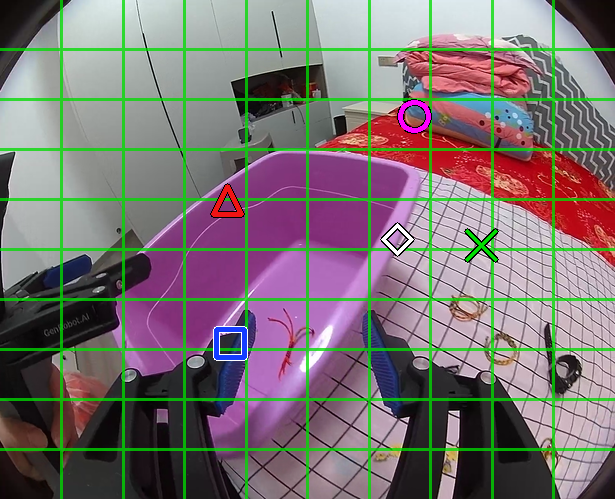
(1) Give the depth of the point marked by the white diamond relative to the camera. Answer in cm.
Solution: 18.7 cm
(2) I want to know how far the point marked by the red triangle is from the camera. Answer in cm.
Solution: 33.0 cm
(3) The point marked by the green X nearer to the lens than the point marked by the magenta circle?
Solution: yes
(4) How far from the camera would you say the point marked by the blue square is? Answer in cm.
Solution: 9.1 cm
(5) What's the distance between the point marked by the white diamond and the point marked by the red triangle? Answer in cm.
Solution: 24.7 cm
